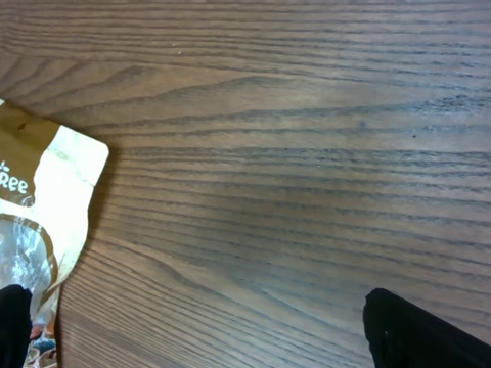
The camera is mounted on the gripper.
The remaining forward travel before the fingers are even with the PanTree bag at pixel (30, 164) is 135 mm.
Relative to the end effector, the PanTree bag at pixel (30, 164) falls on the left.
